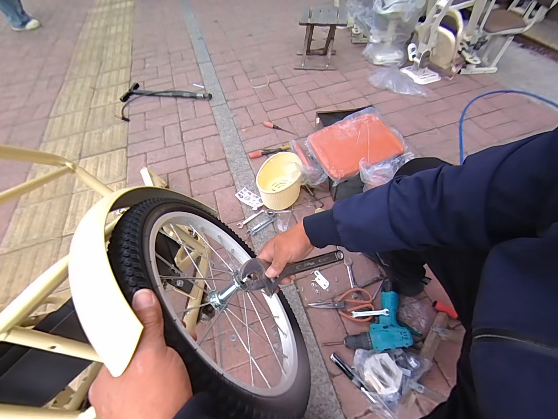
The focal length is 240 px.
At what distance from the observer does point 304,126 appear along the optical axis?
1.315m

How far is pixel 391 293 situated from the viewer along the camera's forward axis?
0.732 meters

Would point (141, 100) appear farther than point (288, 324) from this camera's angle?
Yes

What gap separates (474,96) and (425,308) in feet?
3.872

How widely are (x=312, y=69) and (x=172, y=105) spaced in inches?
37.01

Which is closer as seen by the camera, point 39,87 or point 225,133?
point 225,133

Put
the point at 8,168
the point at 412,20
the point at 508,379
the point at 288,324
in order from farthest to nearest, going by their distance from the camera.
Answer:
the point at 412,20
the point at 8,168
the point at 288,324
the point at 508,379

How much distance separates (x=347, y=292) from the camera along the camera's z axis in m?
0.790

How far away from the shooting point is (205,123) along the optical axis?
4.526 ft

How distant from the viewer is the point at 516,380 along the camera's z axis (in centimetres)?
18.6

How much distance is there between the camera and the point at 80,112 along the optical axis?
1436mm

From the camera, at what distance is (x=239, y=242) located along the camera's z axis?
2.068ft

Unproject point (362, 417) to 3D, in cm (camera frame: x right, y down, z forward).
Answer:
(21.5, 53.8, 61.6)

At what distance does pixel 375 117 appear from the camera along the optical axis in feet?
3.124

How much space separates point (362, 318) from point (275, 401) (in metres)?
0.504

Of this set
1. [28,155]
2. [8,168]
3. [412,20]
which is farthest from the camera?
[412,20]

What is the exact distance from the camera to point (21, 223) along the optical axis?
99.1 centimetres

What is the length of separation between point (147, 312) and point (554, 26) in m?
2.087

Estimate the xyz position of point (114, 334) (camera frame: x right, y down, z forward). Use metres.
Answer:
(-0.145, 0.110, 0.210)

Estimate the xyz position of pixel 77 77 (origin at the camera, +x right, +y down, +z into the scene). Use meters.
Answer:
(-1.377, -0.900, 1.627)

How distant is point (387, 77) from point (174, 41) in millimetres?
1640

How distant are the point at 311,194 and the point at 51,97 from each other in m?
1.740

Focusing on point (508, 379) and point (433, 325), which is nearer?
point (508, 379)
